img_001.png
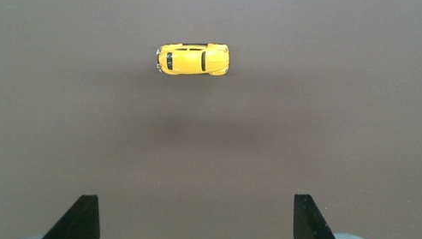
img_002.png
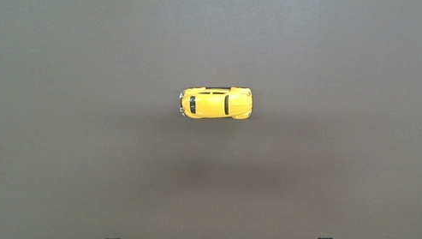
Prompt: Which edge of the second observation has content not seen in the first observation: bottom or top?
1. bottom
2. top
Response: 2.

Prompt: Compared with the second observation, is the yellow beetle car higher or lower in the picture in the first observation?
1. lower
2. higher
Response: 2.

